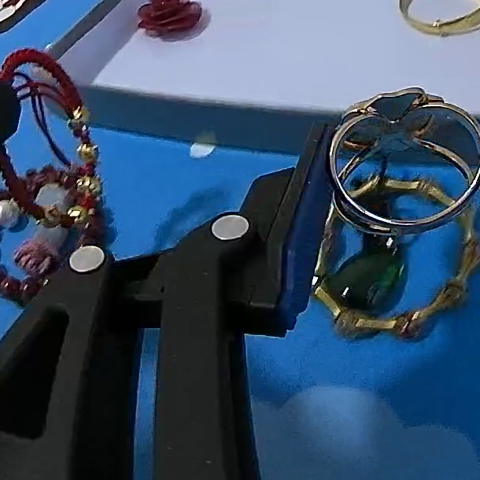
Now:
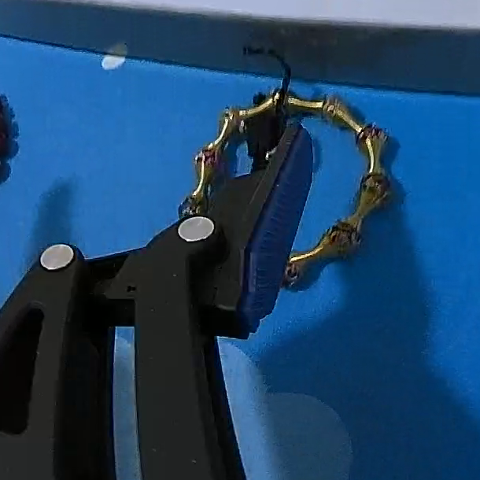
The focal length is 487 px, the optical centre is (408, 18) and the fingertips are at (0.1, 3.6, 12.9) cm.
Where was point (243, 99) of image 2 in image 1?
[343, 183]
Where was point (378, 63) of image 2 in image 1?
[457, 144]
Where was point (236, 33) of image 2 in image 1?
[326, 124]
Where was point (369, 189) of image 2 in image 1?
[469, 253]
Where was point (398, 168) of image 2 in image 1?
out of view
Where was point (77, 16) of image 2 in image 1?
[157, 107]
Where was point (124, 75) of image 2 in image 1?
[216, 162]
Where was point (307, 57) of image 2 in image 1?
[393, 142]
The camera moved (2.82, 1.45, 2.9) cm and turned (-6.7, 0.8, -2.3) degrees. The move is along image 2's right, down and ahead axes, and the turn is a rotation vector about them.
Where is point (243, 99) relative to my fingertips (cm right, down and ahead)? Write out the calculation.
Match in image 1: (343, 183)
Lens distortion: small
With the camera's turn undone = (343, 183) rotated by (6.7, -0.8, 2.3) degrees = (333, 119)
Disparity in x = 333 - 243 = 90 px
Pixels from centre = 333 - 408 = -75 px
Depth = (focal length * move right - pixels from centre * move ahead) / disparity = (487 * 2.82 - (-75) * 2.9) / 90 = (1373.34 - (-217.5)) / 90 = 1590.84 / 90 = 17.7 cm
Right of the camera: about -6.3 cm
Down from the camera: about 3.1 cm
From the fingertips = (right, down, depth) - fingertips = (-6.3, 3.1, 17.7) - (0.1, 3.6, 12.9) = (-6.4, -0.5, 4.8) cm
If I closed now, would that point be between the fingertips? no
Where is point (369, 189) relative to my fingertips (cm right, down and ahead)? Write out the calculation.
Match in image 1: (469, 253)
Lens distortion: too large to triangulate
Estimated depth: about 13.9 cm
Right of the camera: about -1.2 cm
Down from the camera: about 5.1 cm
From the fingertips = (right, down, depth) - fingertips = (-1.2, 5.1, 13.9) - (0.1, 3.6, 12.9) = (-1.3, 1.5, 1.0) cm
If I closed now, would that point be between the fingertips? maybe
